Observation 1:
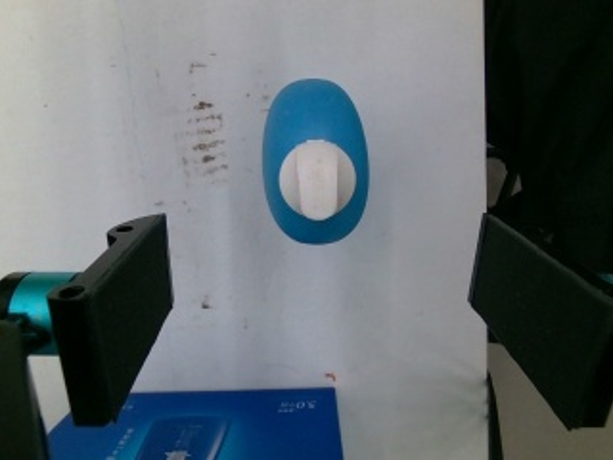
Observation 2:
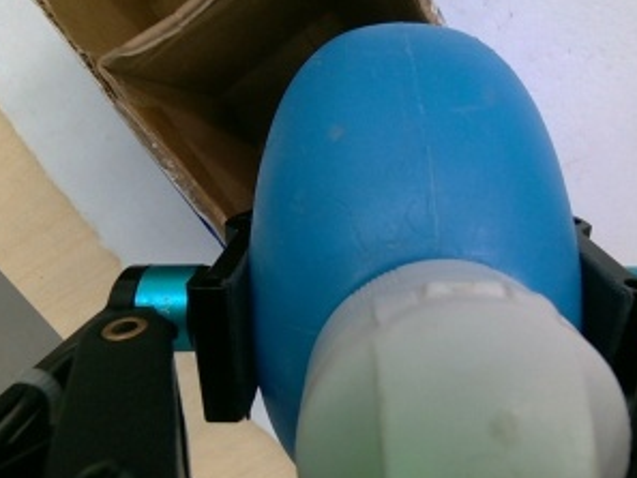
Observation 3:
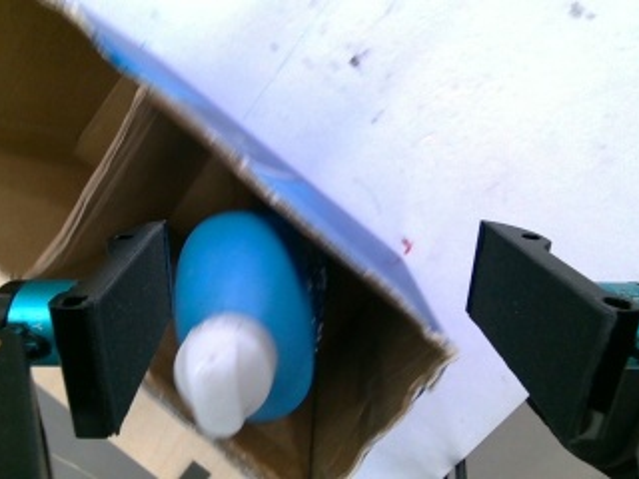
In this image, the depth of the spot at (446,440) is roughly 0.353 m.
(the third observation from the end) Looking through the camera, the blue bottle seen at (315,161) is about 0.173 m away.
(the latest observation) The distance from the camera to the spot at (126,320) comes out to 0.077 m.
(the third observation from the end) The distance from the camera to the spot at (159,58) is 0.351 m.
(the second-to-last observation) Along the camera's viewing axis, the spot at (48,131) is 0.323 m out.
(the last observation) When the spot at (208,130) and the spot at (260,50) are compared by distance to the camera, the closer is the spot at (208,130).
